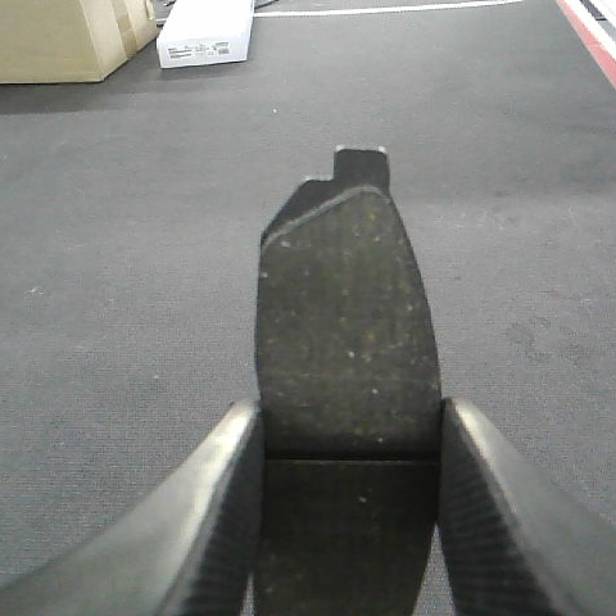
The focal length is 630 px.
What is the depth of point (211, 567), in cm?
7.9
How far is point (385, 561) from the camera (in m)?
0.124
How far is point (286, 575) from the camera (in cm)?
12.3
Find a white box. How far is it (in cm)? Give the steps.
Pixel: (204, 31)
Edge pixels: (161, 34), (249, 34)
Apparent span = 249 - 161 = 88 px
Real span ≈ 14.2 cm
Distance = focal length × real span / apparent span = 630 × 14.2 / 88 = 101.7 cm
